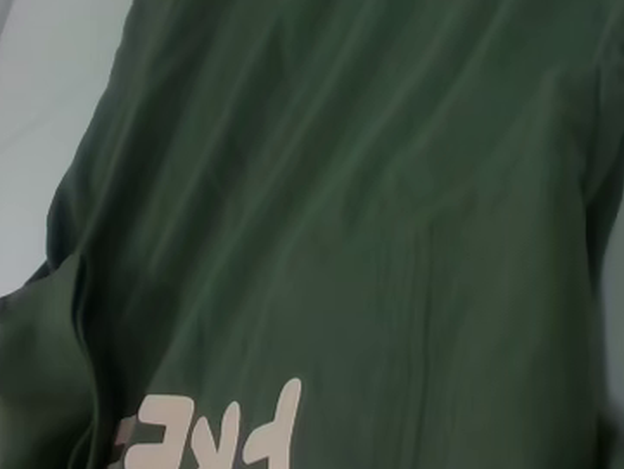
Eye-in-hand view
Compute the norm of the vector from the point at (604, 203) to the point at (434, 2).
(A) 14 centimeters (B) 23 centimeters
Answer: A
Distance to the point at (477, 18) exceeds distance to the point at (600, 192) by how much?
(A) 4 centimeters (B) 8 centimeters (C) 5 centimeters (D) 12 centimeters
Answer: B
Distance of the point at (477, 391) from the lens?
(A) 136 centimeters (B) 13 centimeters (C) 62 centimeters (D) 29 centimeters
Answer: D
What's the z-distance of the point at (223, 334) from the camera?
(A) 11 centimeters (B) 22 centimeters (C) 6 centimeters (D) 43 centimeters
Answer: D
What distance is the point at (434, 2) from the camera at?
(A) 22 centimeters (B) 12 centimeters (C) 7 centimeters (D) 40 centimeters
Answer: D
